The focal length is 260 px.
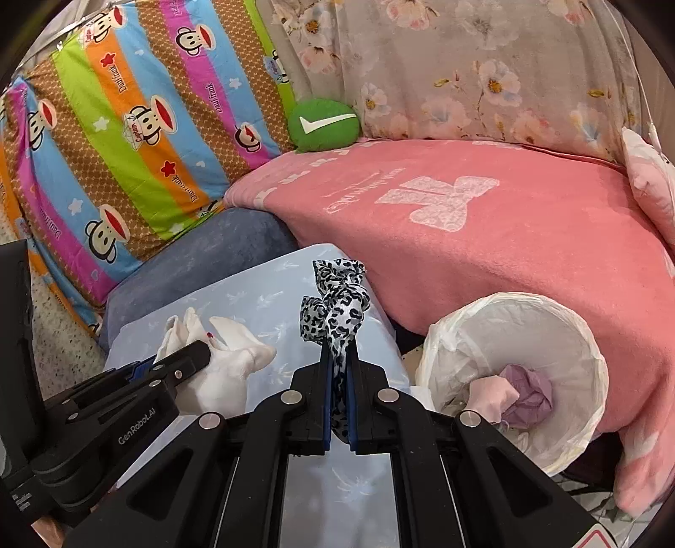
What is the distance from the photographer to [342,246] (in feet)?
1.919

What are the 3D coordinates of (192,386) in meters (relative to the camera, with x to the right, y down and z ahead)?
(-0.088, 0.062, 0.130)

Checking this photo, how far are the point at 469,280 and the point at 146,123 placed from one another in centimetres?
112.8

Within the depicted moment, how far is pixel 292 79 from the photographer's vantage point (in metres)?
1.003

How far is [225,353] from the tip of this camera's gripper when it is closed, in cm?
7.7

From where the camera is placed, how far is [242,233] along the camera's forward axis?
0.797 metres

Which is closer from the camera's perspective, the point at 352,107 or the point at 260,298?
the point at 260,298

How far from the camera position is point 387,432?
67 millimetres

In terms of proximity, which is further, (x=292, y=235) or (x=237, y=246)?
(x=292, y=235)

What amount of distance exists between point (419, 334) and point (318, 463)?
0.367 meters

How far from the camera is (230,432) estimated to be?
6.3cm

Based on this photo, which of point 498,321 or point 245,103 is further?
point 245,103

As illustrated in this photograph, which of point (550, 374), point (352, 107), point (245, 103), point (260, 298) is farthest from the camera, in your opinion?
point (352, 107)

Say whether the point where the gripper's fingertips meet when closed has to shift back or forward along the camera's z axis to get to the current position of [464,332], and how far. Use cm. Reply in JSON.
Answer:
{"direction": "forward", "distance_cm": 19.2}

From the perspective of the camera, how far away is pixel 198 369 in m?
0.136

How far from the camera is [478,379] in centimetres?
38.7

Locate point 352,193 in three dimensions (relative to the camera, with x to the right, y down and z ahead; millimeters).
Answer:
(32, -222, 621)

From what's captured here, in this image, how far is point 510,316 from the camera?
0.317m

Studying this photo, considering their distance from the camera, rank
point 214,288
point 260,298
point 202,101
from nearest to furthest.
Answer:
point 260,298, point 214,288, point 202,101

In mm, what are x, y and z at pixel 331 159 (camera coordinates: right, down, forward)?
(-31, -485, 942)

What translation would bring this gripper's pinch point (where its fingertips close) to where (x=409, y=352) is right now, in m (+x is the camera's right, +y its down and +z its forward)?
(0.161, 0.122, 0.442)

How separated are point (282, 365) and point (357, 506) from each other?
0.694 ft

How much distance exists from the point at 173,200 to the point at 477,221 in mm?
1041

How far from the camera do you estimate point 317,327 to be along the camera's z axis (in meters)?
0.126

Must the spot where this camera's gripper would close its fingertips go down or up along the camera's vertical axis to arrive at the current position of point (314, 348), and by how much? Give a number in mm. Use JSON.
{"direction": "down", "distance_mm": 53}

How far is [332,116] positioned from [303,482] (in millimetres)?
1335

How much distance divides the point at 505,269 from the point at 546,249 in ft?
0.298
